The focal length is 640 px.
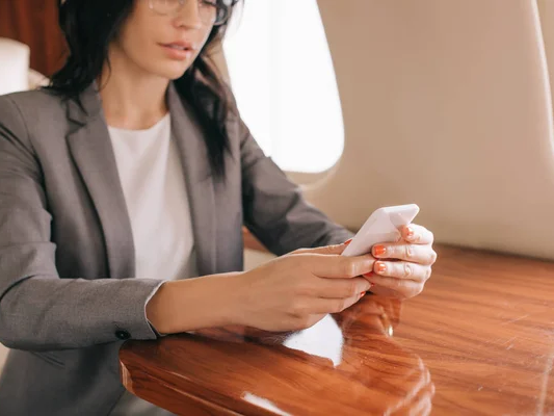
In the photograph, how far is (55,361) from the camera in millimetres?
1150

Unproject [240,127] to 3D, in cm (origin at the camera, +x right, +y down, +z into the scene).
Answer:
(-9, -19, 149)

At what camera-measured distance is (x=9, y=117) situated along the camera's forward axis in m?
1.17

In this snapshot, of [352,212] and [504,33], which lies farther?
[352,212]

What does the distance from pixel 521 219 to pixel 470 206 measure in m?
0.12

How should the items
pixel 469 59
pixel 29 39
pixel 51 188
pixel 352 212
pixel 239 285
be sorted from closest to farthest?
1. pixel 239 285
2. pixel 51 188
3. pixel 469 59
4. pixel 352 212
5. pixel 29 39

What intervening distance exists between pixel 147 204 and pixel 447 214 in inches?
28.0

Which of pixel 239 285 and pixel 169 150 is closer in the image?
pixel 239 285

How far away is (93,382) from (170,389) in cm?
42

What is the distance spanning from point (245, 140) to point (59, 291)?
2.20ft

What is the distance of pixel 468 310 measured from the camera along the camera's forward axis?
1.01m

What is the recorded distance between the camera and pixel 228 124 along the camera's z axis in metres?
1.45

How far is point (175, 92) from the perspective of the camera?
1421 millimetres

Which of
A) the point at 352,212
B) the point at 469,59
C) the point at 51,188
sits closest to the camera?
the point at 51,188

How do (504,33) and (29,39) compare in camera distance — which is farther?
(29,39)

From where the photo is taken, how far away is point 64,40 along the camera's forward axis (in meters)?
1.35

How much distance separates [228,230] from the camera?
4.52 feet

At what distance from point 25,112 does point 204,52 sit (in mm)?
434

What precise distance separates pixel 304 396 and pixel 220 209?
703mm

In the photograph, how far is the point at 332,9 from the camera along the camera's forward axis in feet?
5.13

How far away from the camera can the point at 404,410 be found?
68 cm

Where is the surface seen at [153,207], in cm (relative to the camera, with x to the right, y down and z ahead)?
(-26, 0, 132)

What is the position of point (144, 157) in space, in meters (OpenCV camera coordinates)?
(-0.28, -0.11, 1.34)
